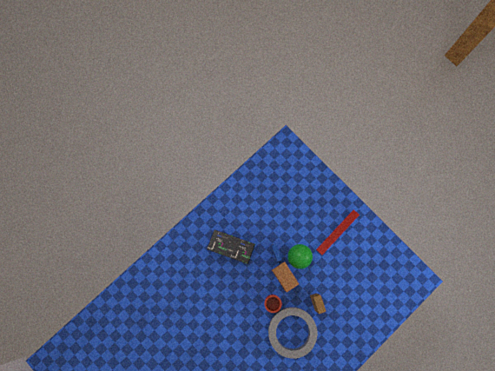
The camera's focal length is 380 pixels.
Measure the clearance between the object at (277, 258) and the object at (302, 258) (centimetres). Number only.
1.6
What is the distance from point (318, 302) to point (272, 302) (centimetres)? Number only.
11.5
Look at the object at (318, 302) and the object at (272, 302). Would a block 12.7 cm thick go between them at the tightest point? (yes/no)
no
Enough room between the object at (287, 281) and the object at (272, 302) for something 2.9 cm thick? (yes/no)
no
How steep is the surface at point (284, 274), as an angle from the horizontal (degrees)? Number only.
0
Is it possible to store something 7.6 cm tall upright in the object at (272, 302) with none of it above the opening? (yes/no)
no
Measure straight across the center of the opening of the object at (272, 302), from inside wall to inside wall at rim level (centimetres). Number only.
3.1
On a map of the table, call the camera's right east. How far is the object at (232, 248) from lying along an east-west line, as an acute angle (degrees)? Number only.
20
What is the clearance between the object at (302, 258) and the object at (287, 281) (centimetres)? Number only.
1.1
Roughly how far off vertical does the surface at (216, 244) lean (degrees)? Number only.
90
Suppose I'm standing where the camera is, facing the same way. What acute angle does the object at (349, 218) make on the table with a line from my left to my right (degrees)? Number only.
46
